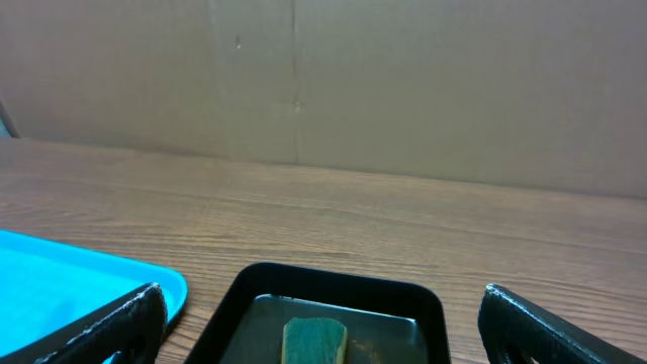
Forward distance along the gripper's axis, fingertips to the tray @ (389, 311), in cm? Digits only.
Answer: 16.3
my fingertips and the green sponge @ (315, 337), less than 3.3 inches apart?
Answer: No
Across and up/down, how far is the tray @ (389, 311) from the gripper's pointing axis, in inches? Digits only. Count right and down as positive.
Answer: (2.6, 6.9)
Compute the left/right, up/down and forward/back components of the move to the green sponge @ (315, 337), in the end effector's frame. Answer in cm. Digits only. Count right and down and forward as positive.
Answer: (-0.4, 15.4, 11.6)
